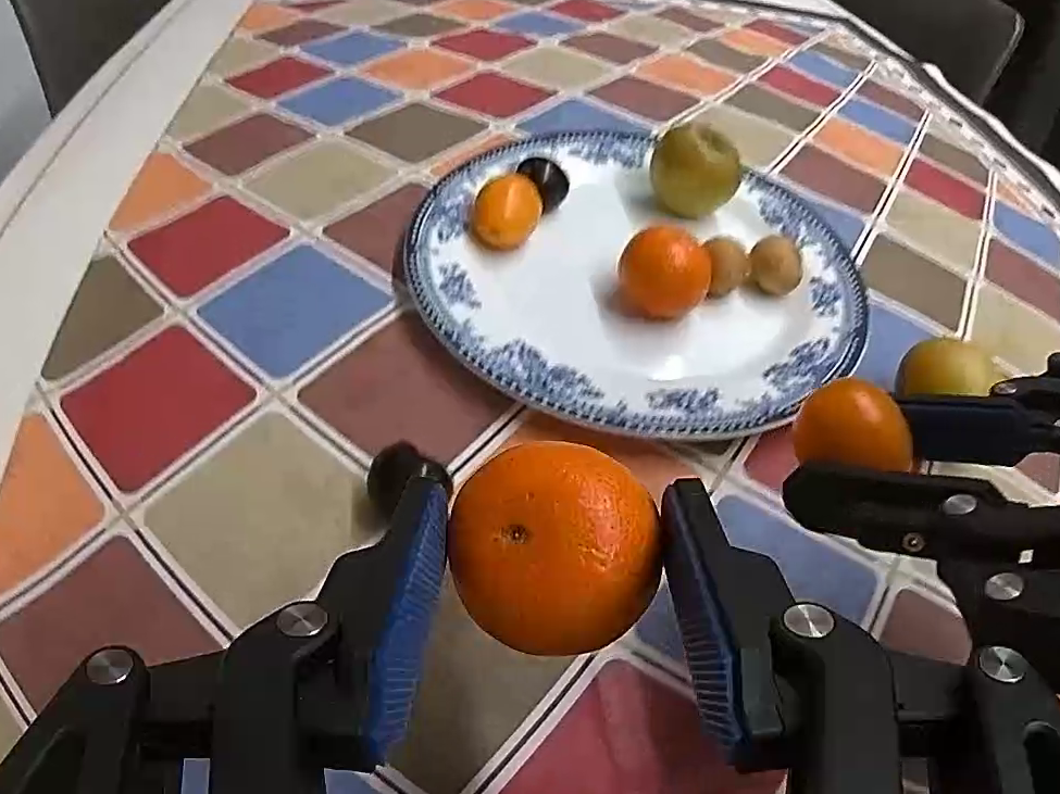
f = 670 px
### A time-of-flight sensor at the camera times light round trips. Which gives the shorter round trip: the large round orange near (551, 531) or the smaller orange near (666, 267)?
the large round orange

### If the two were slid sideways, each keeping its distance from the camera, until they overlapped in the picture, which of the large green fruit near (697, 164) or the large round orange near (551, 531) would be partly hidden?
the large green fruit

